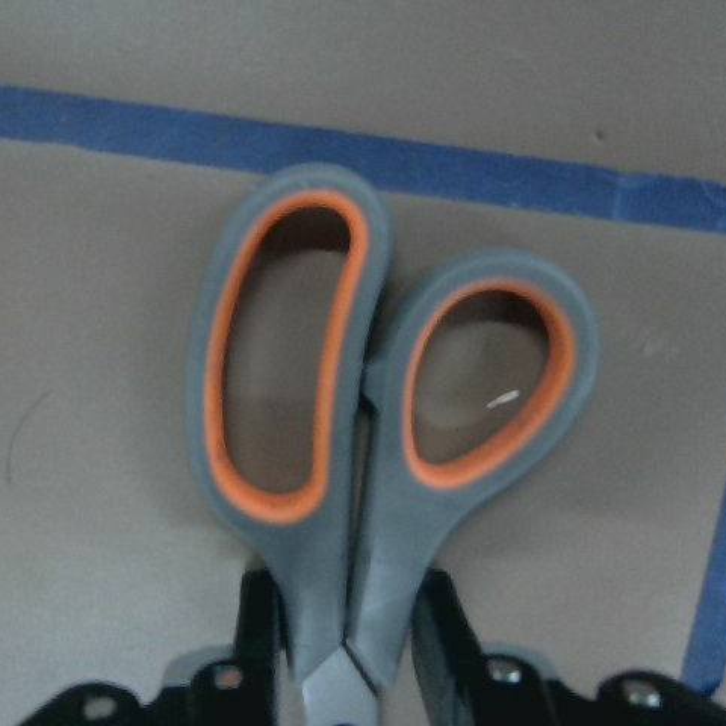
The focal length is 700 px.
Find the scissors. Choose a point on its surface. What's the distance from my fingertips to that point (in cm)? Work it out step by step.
Where the fingertips would meet: pixel (343, 616), depth ≈ 16.0 cm
Scissors: pixel (347, 593), depth ≈ 14.4 cm
Forward = object depth - fingertip depth = 14.4 - 16.0 = -1.6 cm
Right of the fingertips ≈ 0.0 cm
Down from the fingertips ≈ -1.0 cm
Straight-line distance = √(forward² + right² + down²) = √((-1.6)² + 0.0² + (-1.0)²) = 1.9 cm
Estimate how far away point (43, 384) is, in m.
0.145
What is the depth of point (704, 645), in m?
0.155
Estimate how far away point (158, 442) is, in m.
0.147
